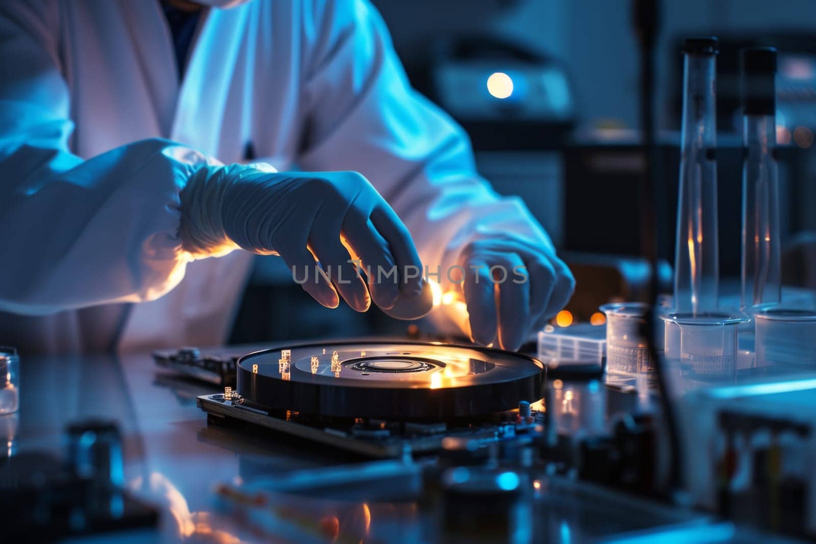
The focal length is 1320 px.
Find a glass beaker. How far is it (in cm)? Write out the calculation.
Position in the image: (701, 349)
Edge pixels: (671, 390), (726, 313)
Apparent span = √((726 - 671)² + (390 - 313)²) = 95 px
True span ≈ 6.7 cm
Depth = focal length × true span / apparent span = 1320 × 6.7 / 95 = 93.1 cm
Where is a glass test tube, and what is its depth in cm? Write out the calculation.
Position in the image: (698, 184)
Edge pixels: (696, 311), (701, 37)
Apparent span = √((701 - 696)² + (311 - 37)²) = 274 px
True span ≈ 21.0 cm
Depth = focal length × true span / apparent span = 1320 × 21.0 / 274 = 101.2 cm
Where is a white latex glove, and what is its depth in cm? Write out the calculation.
Position in the image: (304, 228)
Edge pixels: (183, 191), (421, 266)
Apparent span = √((421 - 183)² + (266 - 191)²) = 250 px
True span ≈ 19.1 cm
Depth = focal length × true span / apparent span = 1320 × 19.1 / 250 = 100.8 cm
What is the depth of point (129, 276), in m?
1.069
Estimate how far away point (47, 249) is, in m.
1.068
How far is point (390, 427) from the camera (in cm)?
82.3
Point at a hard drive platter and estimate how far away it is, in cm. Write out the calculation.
Position in the image: (387, 380)
Edge pixels: (238, 380), (542, 380)
Apparent span = 542 - 238 = 304 px
True span ≈ 19.7 cm
Depth = focal length × true span / apparent span = 1320 × 19.7 / 304 = 85.5 cm
